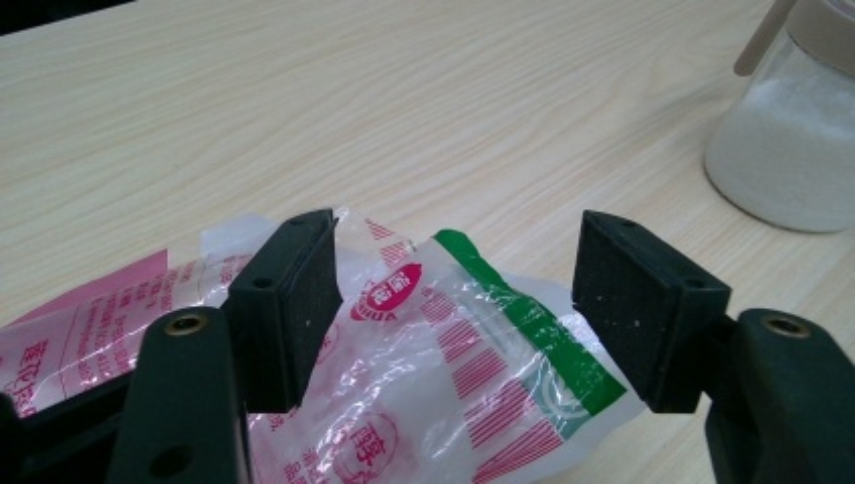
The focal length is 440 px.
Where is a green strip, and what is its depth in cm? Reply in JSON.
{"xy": [595, 388], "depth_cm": 12.1}
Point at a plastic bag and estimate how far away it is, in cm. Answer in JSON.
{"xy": [444, 402], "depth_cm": 12.3}
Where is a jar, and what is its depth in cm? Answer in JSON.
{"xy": [779, 156], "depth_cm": 19.4}
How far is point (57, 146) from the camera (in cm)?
26.0
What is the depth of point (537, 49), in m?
0.320
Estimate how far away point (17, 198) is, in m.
0.233
